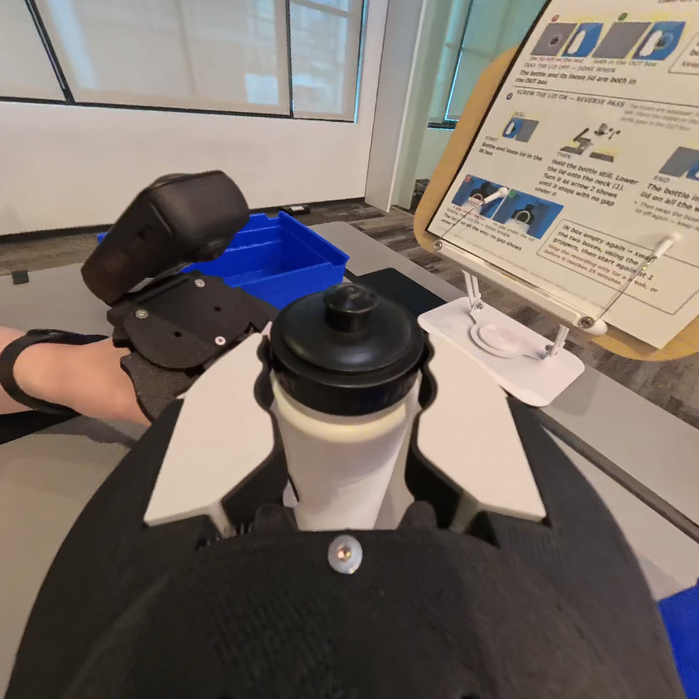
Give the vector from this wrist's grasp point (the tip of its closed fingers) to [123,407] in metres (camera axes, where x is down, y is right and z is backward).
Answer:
(0.041, -0.135, -0.031)

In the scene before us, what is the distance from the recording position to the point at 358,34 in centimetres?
258.4

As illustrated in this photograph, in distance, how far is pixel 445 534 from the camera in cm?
5.3

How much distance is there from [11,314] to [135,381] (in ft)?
1.51

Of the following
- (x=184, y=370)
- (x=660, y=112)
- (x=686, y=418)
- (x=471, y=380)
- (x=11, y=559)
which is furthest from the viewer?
(x=686, y=418)

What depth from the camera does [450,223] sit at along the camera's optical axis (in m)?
0.39

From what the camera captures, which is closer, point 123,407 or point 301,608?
point 301,608

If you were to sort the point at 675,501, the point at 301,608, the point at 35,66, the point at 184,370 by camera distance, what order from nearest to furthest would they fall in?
the point at 301,608
the point at 184,370
the point at 675,501
the point at 35,66

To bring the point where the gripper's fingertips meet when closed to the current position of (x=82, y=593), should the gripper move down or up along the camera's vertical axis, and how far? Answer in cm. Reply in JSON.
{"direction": "down", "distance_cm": 4.7}

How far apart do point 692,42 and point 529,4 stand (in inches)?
208.89

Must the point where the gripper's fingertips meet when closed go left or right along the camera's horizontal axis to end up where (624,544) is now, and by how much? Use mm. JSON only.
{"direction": "right", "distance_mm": 53}

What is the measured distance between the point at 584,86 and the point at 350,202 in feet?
11.51

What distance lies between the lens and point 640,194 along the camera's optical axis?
26.5 cm

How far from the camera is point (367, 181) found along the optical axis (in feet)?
11.10

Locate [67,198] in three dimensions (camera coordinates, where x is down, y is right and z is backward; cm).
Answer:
(-104.3, -194.7, -202.3)

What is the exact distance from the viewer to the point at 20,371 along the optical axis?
19.7cm

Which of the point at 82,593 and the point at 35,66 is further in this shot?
the point at 35,66

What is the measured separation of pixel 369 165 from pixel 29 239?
3028 mm

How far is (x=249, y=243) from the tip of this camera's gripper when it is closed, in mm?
460

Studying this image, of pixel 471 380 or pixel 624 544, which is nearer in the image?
pixel 624 544

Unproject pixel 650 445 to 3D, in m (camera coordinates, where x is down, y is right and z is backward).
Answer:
(0.117, 0.364, -0.355)

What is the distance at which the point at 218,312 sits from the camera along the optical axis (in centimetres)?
18.8

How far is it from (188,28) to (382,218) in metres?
2.01

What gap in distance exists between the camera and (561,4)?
0.30m

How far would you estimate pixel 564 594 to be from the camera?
4.9cm

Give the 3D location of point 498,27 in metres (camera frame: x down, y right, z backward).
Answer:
(-3.715, 1.726, -3.387)

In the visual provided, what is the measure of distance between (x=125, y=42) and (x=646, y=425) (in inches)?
121.30
